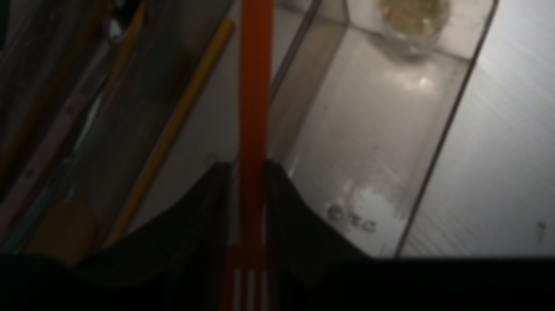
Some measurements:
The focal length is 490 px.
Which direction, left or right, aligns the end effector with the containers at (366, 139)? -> Right.
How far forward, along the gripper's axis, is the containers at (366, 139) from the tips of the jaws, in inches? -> Approx. 3.2 in.
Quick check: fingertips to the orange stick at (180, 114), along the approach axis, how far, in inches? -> Approx. 4.3 in.
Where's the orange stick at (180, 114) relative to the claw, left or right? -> Left.
